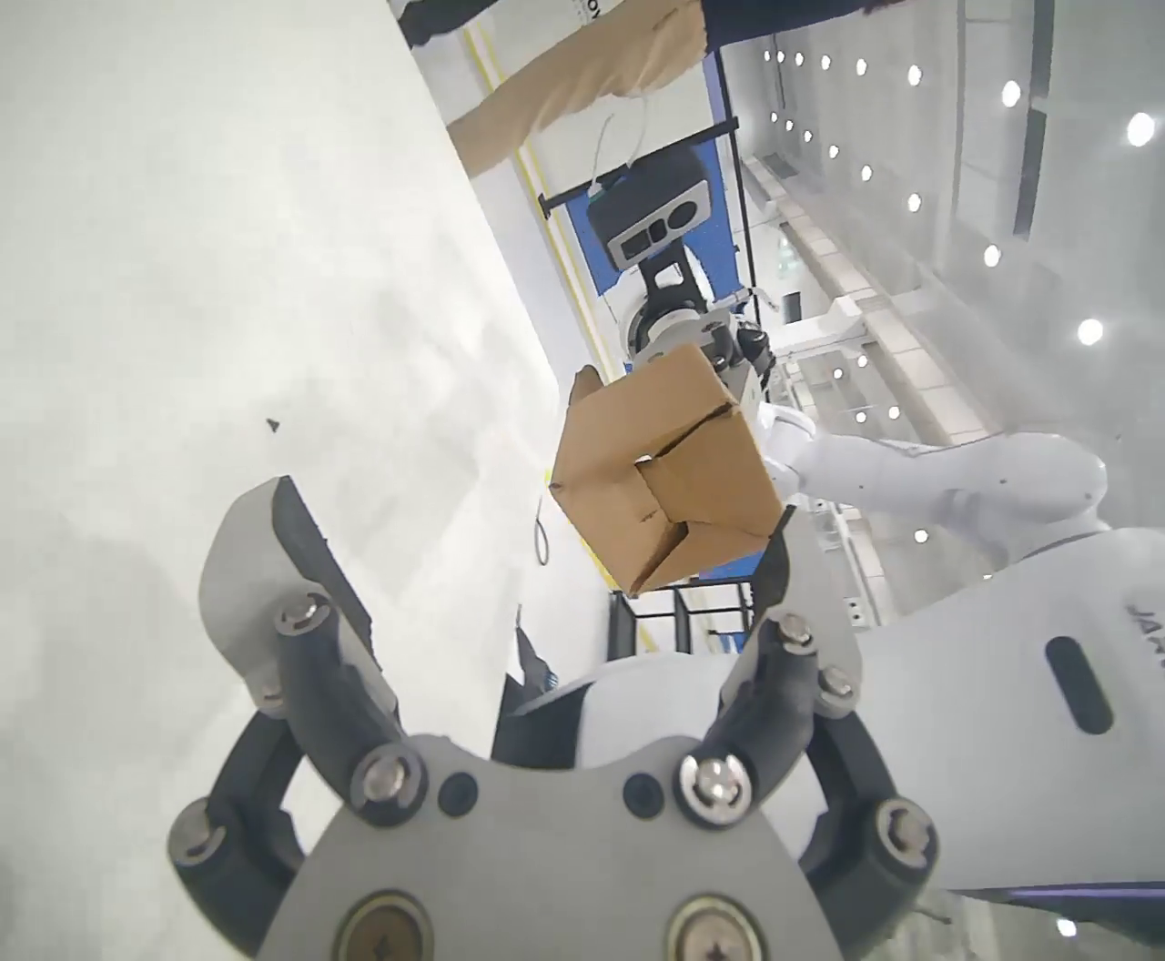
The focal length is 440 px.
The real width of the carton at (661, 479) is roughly 0.08 m.
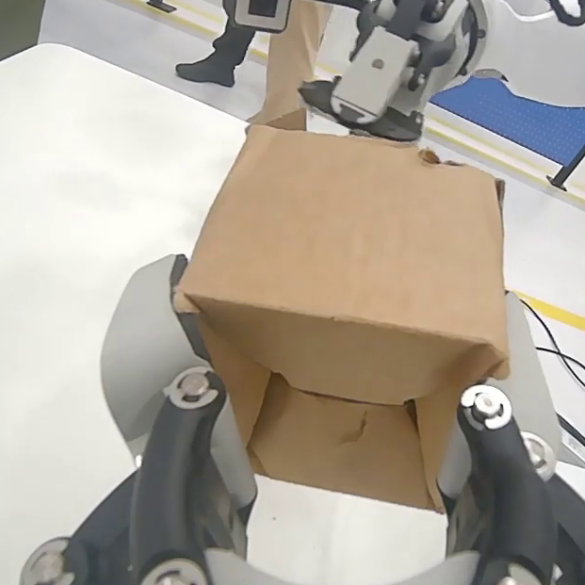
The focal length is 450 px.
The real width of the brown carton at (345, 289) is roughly 0.08 m.
